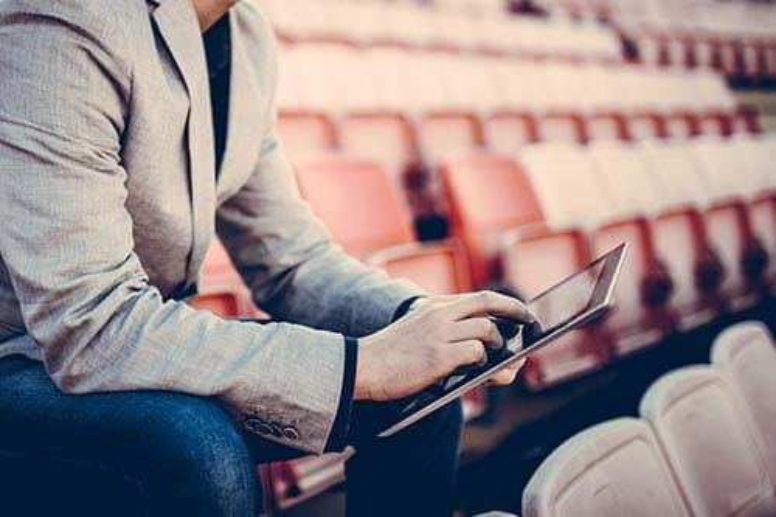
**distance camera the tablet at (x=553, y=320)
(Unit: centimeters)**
108.2

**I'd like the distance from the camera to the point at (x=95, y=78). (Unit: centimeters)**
105.2

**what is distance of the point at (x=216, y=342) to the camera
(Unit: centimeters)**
105.6

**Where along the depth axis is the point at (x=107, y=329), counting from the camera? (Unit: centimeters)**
103.8

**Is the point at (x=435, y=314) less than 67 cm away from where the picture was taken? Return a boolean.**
False

